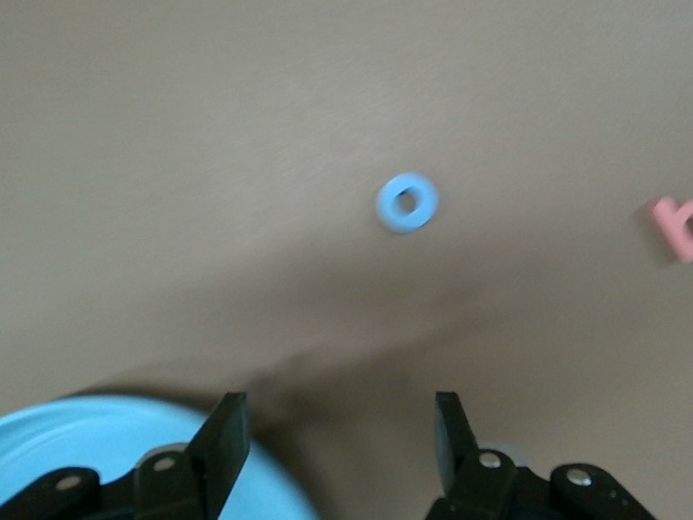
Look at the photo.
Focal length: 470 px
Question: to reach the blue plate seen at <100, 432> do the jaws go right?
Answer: no

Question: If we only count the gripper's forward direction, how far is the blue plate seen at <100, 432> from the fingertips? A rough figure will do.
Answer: 4 centimeters

